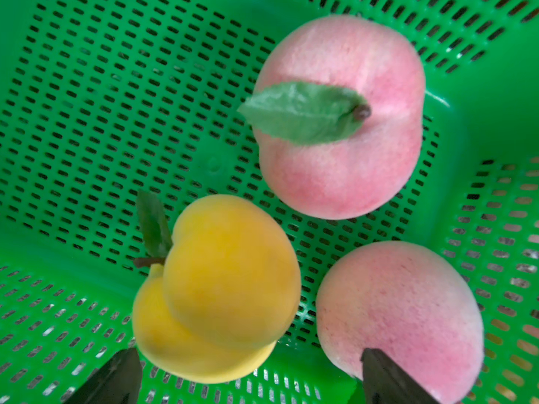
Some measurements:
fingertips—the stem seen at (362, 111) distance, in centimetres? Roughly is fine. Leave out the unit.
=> 10
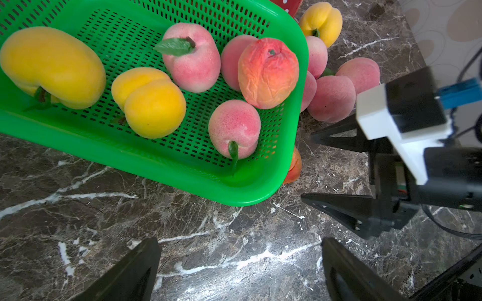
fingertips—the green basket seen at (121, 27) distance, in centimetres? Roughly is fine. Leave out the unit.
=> 35
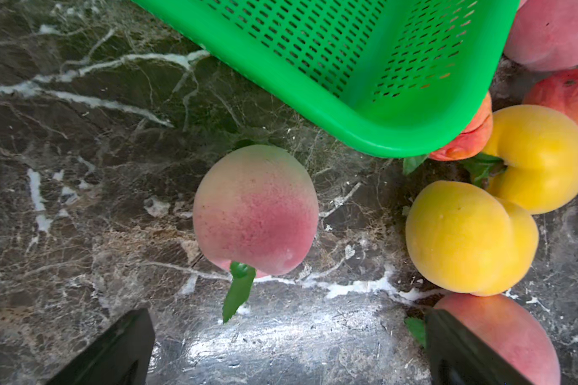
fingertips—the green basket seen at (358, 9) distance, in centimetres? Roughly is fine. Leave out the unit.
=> 24
